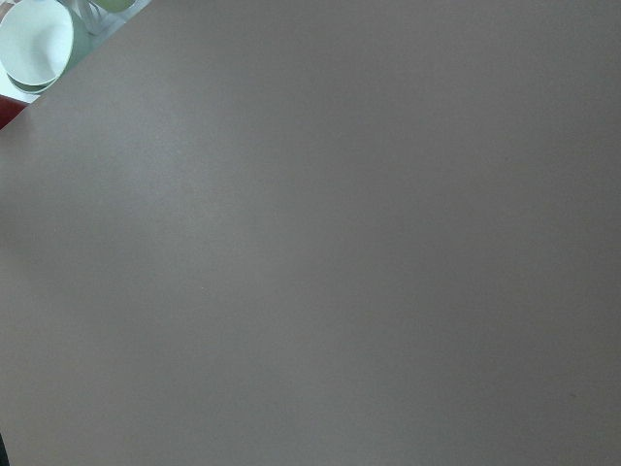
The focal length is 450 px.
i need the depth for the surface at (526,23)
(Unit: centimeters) ~33.9 cm
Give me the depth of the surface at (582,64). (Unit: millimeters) ~325 mm
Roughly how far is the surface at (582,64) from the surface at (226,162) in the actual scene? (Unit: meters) ~0.302 m
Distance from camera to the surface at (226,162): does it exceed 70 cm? No
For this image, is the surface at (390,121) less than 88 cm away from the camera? Yes
